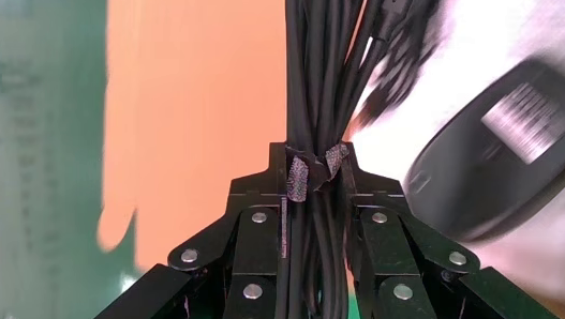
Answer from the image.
dist the surface at (403, 40) to the surface at (375, 118) = 0.050 meters
lens-to-surface at (561, 133) distance = 0.211 meters
line length the surface at (259, 305) to the surface at (262, 59) = 0.272 meters
estimated depth of the surface at (403, 40) = 0.274 meters
the surface at (375, 118) camera distance = 0.291 meters
